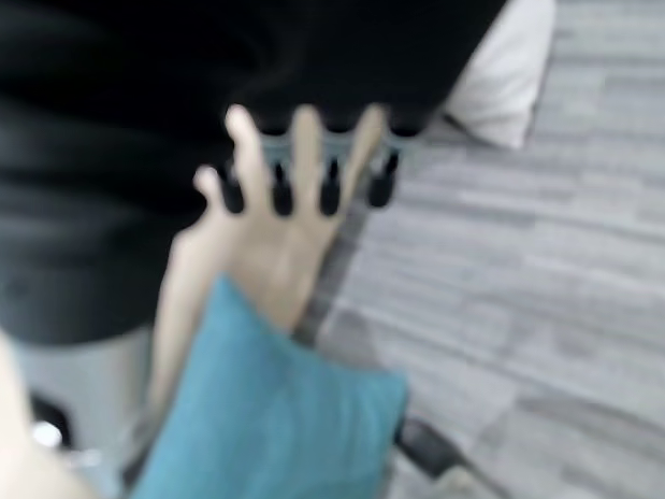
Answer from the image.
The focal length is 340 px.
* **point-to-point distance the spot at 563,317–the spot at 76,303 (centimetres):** 62.8
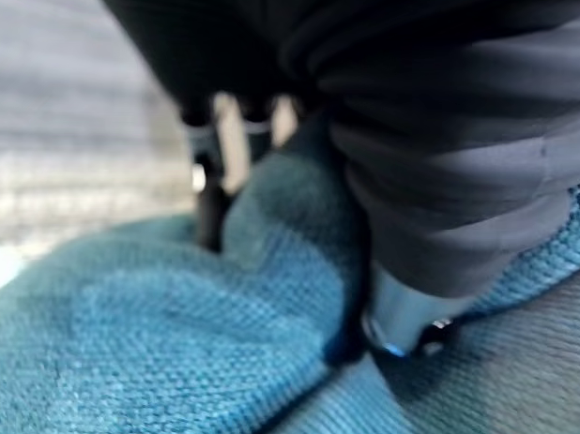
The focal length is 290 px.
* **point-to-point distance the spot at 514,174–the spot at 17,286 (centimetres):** 10.5
